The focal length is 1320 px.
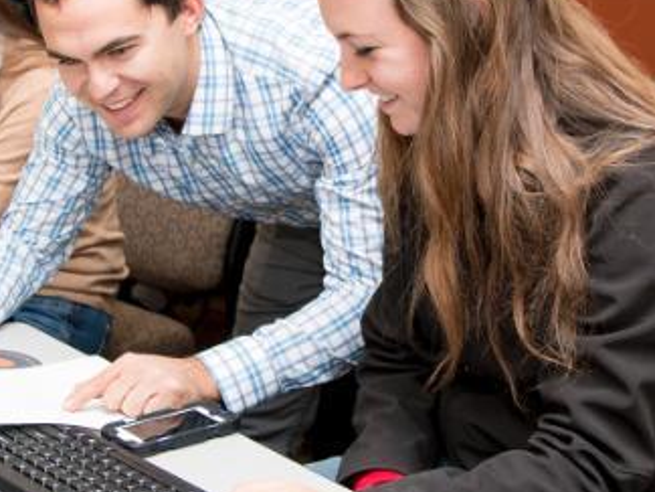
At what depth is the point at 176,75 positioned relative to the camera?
5.57 feet

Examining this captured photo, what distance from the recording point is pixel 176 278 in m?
2.59

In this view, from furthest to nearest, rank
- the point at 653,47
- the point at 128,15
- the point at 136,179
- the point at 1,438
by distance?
the point at 653,47, the point at 136,179, the point at 128,15, the point at 1,438

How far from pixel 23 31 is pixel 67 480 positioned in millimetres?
1202

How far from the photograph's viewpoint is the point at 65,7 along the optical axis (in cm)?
160

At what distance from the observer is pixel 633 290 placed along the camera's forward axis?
47.0 inches

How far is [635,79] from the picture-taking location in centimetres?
130

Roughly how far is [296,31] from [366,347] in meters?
0.49

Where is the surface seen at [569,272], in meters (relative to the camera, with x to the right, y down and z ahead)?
(0.22, 0.02, 1.22)

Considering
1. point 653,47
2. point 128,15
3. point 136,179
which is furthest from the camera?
point 653,47

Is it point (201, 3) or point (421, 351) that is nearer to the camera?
point (421, 351)

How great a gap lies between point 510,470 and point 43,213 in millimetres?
891

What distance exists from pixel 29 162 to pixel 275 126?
0.38 meters

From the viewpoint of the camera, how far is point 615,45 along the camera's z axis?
1330mm

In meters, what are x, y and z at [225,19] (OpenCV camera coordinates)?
(-0.14, -0.31, 1.81)

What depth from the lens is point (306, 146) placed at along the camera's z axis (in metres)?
1.77

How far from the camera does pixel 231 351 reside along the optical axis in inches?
61.8

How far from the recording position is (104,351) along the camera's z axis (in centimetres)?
217

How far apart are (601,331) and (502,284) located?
0.12 m

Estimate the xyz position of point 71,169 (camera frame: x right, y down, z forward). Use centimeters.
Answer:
(-36, -11, 184)

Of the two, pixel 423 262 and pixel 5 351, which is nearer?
pixel 423 262

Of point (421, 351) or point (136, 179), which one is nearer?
point (421, 351)

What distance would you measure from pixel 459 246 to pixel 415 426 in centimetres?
23
